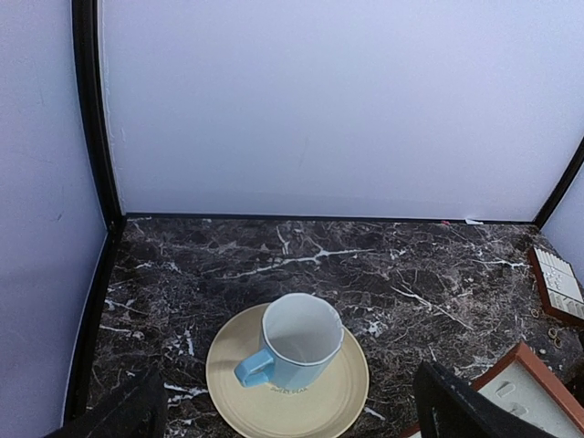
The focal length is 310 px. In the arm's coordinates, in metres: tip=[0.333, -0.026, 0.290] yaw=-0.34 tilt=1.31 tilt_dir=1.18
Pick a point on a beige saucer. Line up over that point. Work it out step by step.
Beige saucer: pixel (323, 410)
Going straight down, the gripper lands: below the picture
Error right in the picture ≈ 0.088 m
Error up in the picture ≈ 0.073 m
Picture right, in the arm's axes = (cos(yaw), sin(yaw)) = (cos(-0.34), sin(-0.34)) = (0.943, -0.333)
Picture up, in the arm's axes = (-sin(yaw), cos(yaw)) = (0.333, 0.943)
Move = error right × picture right + error up × picture up = 0.088 × (0.943, -0.333) + 0.073 × (0.333, 0.943) = (0.107, 0.040) m
Goal = tip + move = (0.333, -0.026) + (0.107, 0.040) = (0.440, 0.014) m
Length of the move = √(0.107² + 0.040²) = 0.114 m
Lined up before the move (within 0.02 m)? 0.114 ≥ 0.02, so no
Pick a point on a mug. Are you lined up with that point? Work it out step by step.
Mug: pixel (303, 332)
Going straight down, the gripper lands: below the picture
Error right in the picture ≈ 0.053 m
Error up in the picture ≈ 0.149 m
Picture right, in the arm's axes = (cos(yaw), sin(yaw)) = (cos(-0.34), sin(-0.34)) = (0.943, -0.333)
Picture up, in the arm's axes = (-sin(yaw), cos(yaw)) = (0.333, 0.943)
Move = error right × picture right + error up × picture up = 0.053 × (0.943, -0.333) + 0.149 × (0.333, 0.943) = (0.100, 0.123) m
Goal = tip + move = (0.333, -0.026) + (0.100, 0.123) = (0.433, 0.097) m
Length of the move = √(0.100² + 0.123²) = 0.159 m
Lined up (within 0.02 m)? 0.159 ≥ 0.02, so no
